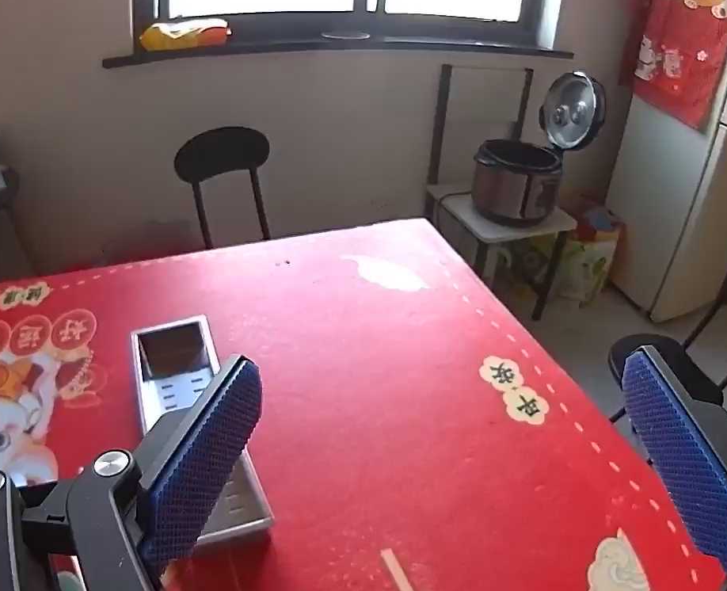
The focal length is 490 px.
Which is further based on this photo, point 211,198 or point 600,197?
point 600,197

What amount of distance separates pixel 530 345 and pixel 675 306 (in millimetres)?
1505

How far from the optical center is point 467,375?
1.880 feet

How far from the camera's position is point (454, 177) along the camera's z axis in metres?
1.71

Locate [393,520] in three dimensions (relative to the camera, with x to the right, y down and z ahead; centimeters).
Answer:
(2.1, 21.1, 42.3)

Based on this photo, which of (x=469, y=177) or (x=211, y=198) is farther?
(x=469, y=177)

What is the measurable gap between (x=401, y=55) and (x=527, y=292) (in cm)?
101.1

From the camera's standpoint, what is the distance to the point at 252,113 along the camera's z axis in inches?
52.29

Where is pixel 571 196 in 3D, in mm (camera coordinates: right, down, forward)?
(872, -410, 1899)

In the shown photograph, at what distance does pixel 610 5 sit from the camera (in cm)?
145.3

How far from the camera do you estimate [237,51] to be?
46.83 inches

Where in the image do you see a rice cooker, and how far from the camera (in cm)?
[516, 180], 134.8 cm

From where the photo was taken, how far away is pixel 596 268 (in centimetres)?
174.7

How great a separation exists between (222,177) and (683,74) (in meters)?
1.58

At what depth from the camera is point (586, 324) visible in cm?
174.6

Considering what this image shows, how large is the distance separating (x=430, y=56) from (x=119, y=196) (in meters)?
1.06

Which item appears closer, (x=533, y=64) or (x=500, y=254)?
(x=533, y=64)

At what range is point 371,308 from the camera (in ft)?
2.19
